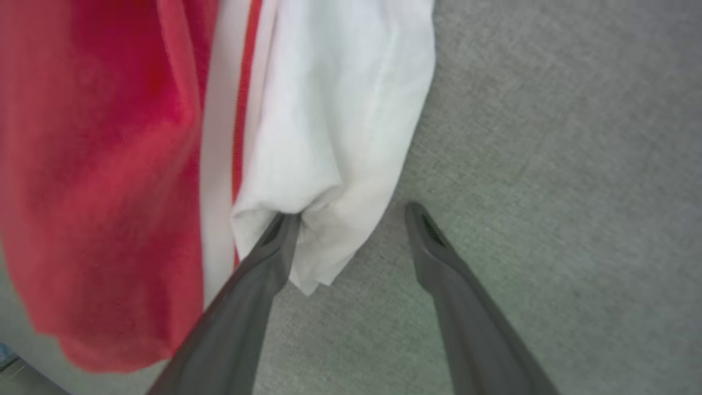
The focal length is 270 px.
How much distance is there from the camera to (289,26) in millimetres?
77

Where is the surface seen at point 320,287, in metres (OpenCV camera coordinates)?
(-0.012, 0.037, 0.107)

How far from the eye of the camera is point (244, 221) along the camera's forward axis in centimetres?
9.5

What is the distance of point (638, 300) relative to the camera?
0.10 m

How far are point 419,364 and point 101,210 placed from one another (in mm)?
144

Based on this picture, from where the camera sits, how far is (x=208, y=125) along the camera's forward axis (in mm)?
104

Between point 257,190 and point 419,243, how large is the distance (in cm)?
5.5

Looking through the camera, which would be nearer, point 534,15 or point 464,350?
point 464,350

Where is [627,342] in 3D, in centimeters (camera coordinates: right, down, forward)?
(11.6, 6.1, 10.3)

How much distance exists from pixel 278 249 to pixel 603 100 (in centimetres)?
12.2

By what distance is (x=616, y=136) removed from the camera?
9.1 cm

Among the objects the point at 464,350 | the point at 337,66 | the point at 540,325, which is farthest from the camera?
the point at 540,325

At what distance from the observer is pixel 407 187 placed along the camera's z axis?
0.319ft

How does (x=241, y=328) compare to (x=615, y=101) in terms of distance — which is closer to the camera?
(x=241, y=328)

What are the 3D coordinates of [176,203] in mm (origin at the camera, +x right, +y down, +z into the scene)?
(-73, 4, 112)

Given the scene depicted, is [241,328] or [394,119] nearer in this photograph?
[241,328]

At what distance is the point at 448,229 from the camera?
99 millimetres

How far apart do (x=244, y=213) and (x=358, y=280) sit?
0.163ft

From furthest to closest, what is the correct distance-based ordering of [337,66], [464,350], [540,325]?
[540,325] → [337,66] → [464,350]

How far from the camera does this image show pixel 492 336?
60mm

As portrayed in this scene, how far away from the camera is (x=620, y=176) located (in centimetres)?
9.3

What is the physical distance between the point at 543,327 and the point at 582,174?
0.06 metres

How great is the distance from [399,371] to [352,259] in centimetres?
5.4
